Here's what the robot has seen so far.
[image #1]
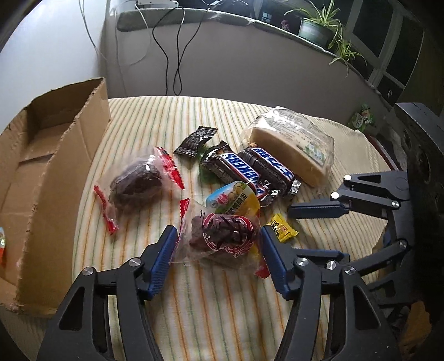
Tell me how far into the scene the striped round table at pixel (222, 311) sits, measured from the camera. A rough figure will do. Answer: Around 4 inches.
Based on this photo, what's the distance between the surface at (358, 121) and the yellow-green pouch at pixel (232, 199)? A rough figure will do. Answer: Around 38 inches.
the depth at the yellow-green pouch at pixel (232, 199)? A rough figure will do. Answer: Around 5 inches.
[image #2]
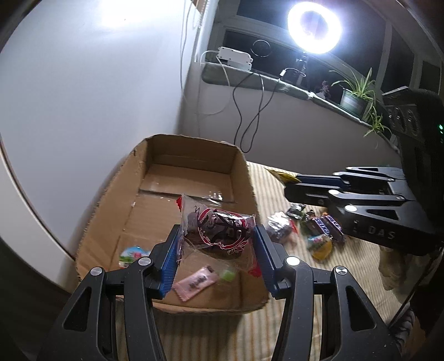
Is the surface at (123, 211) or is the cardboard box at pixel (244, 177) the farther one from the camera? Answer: The cardboard box at pixel (244, 177).
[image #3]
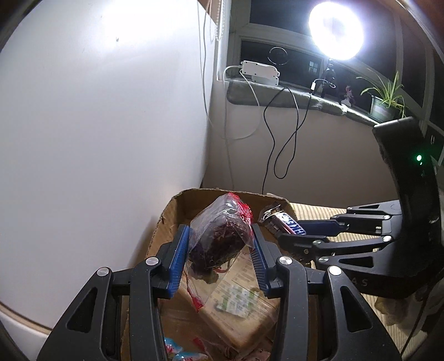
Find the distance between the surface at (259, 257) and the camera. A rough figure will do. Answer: Around 3 inches.
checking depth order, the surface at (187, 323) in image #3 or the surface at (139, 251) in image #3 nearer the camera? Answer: The surface at (187, 323) in image #3.
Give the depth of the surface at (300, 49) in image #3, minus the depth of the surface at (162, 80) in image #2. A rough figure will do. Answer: 21 inches.
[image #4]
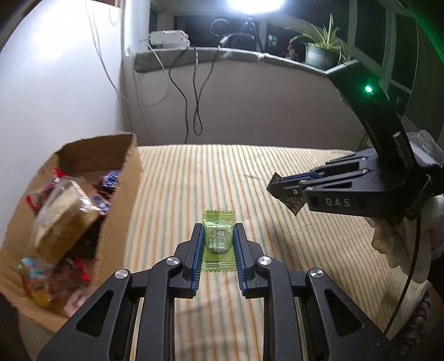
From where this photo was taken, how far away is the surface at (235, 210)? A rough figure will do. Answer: Around 8 inches.
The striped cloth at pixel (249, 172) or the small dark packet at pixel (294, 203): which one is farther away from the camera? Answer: The striped cloth.
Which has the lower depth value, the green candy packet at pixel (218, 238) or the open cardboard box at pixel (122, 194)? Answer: The green candy packet.
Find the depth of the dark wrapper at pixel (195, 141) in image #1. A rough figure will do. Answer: Around 7 inches.
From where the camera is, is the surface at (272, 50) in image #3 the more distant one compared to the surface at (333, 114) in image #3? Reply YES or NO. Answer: YES.
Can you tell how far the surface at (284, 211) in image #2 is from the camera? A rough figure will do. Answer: Around 11 inches.
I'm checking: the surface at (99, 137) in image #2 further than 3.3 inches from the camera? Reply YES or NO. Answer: YES.
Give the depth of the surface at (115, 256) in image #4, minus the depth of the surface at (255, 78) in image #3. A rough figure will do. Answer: -15 inches.
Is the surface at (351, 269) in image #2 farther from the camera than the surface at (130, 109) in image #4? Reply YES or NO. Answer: NO.
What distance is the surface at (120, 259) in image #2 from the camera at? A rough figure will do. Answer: Around 6 inches.
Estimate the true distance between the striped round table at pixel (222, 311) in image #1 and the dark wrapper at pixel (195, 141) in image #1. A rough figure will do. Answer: Around 6 inches.
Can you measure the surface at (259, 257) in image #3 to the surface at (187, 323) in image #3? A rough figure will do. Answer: Around 6 inches.
